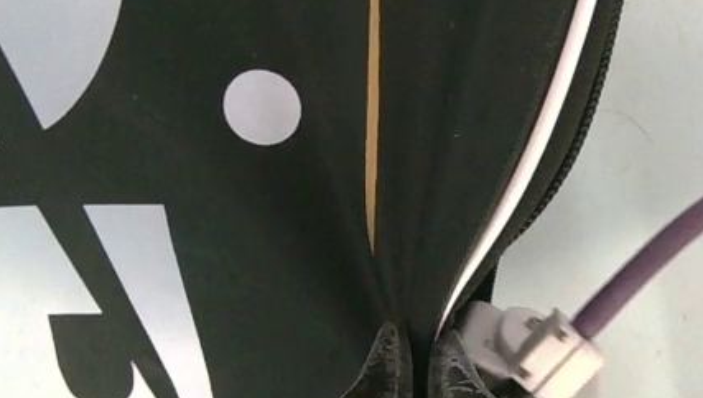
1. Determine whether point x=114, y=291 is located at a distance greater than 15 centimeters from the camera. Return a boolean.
True
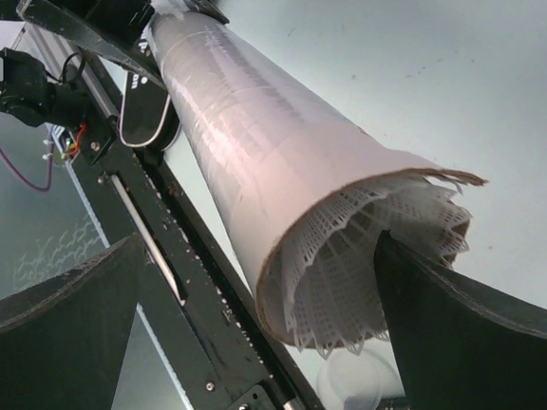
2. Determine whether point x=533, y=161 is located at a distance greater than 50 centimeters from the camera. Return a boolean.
False
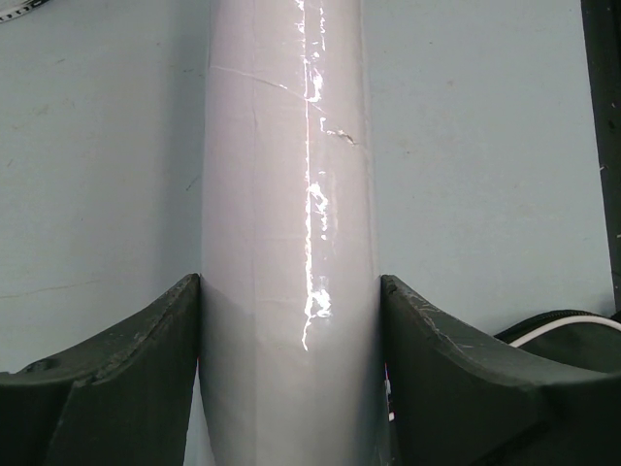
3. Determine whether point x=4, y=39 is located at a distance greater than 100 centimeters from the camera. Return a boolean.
False
